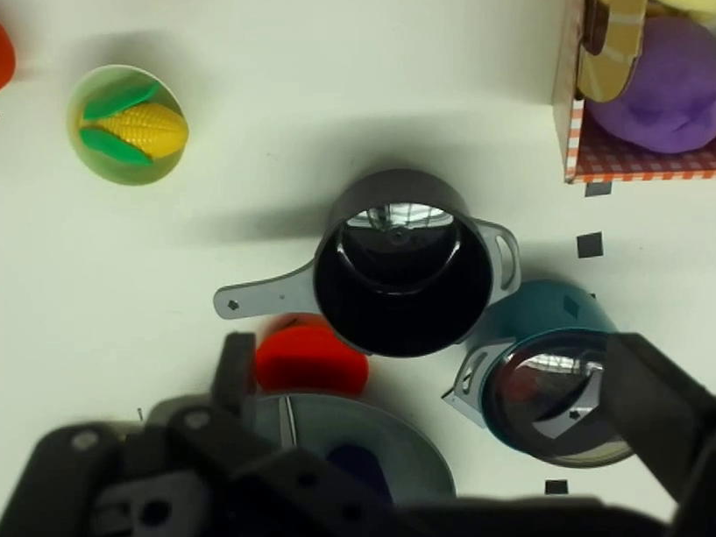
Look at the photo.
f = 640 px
What distance separates the point at column 230, row 173 from the point at column 60, row 32 (cm)? Leave out the unit.
Answer:
14.6
Would you say the point at column 100, row 54 is behind the point at column 514, row 455, depth-wise, from the camera's view? Reply YES or NO.
Answer:
NO
For this image, is the point at column 60, row 32 less than 17 cm away from the camera? Reply YES or NO.
Answer:
NO
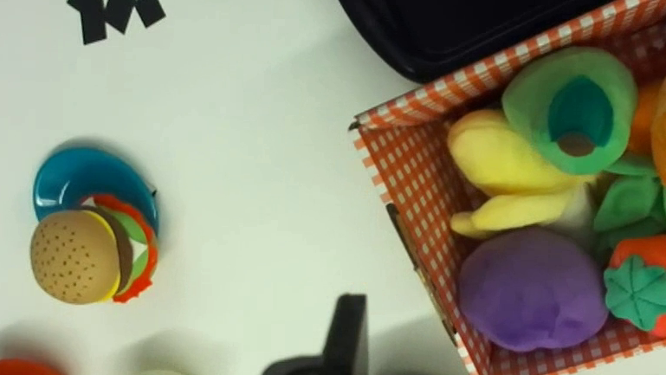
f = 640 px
What distance separates the point at column 397, row 219 from the point at column 377, row 345 (cm)? Leave out the unit.
Answer:
17.4
Would you say the point at column 309, row 80 is behind the point at column 404, row 238, depth-wise, from the camera's view? Reply YES or NO.
Answer:
YES
For this image, is the point at column 397, row 219 less than 69 cm away from the camera? Reply YES or NO.
Answer:
YES
